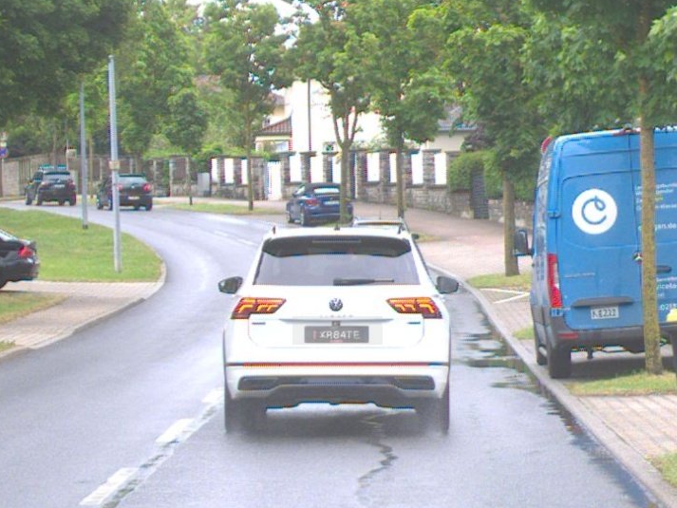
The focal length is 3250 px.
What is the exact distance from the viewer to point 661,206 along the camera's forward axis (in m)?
34.0

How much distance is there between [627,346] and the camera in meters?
34.2

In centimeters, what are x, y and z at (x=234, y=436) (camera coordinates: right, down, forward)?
(-82, 143, 2562)

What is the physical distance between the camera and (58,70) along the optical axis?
59.7 m

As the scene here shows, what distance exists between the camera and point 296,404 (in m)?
25.0

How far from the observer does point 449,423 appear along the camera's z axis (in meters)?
23.0

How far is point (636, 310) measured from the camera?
111 ft

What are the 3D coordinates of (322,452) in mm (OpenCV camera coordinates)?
(-120, 1505, 24798)

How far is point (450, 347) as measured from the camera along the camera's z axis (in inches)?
983

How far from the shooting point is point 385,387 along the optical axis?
2484 centimetres

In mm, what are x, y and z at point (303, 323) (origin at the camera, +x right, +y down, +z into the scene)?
(-266, 530, 24916)

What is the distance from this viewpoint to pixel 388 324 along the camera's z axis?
81.7 feet
